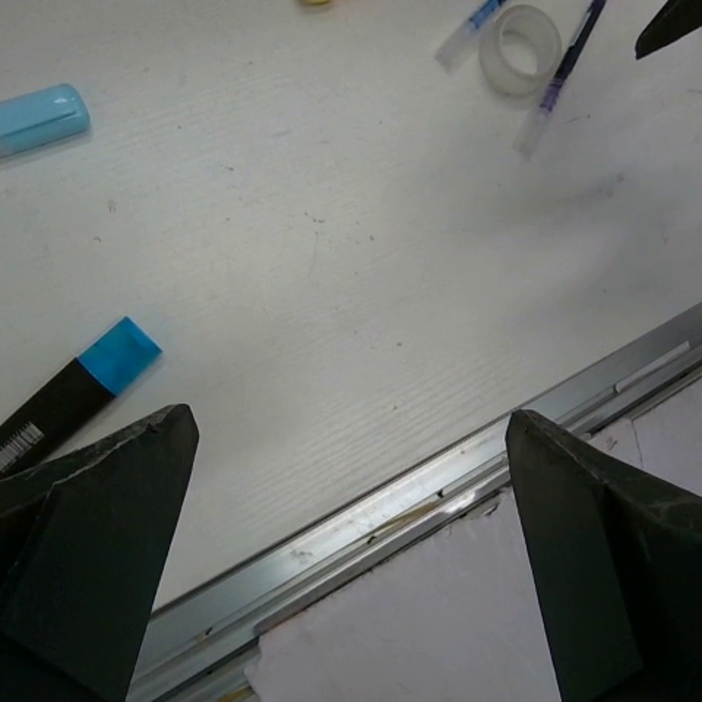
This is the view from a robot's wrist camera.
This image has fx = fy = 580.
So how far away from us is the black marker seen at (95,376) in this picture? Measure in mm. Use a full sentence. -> The black marker seen at (95,376) appears at a camera distance of 282 millimetres.
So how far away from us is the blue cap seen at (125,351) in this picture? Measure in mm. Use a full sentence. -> The blue cap seen at (125,351) appears at a camera distance of 288 millimetres.
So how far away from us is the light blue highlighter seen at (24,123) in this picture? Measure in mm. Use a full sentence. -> The light blue highlighter seen at (24,123) appears at a camera distance of 276 millimetres.
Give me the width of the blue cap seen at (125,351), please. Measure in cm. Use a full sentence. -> The blue cap seen at (125,351) is approximately 3.2 centimetres in width.
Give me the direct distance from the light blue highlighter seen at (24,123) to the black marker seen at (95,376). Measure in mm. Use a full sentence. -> The distance from the light blue highlighter seen at (24,123) to the black marker seen at (95,376) is 128 millimetres.
